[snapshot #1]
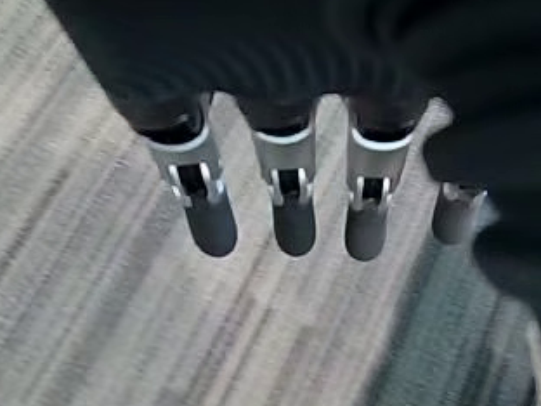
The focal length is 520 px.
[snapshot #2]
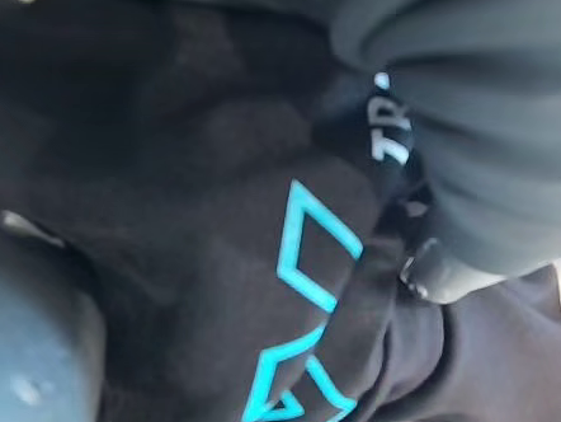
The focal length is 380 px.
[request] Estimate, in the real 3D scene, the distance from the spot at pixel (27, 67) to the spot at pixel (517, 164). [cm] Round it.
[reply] 9 centimeters
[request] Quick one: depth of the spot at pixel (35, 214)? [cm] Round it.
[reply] 9 centimeters
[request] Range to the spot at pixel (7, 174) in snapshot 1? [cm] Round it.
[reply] 59 centimeters
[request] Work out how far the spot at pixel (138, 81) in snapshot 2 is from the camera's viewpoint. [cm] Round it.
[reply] 8 centimeters
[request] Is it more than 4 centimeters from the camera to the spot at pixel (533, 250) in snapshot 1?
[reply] Yep
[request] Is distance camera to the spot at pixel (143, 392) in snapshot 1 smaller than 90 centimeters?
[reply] Yep
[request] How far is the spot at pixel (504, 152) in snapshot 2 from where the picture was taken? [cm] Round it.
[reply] 7 centimeters
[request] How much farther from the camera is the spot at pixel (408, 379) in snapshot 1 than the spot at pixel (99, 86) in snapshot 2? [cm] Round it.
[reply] 50 centimeters
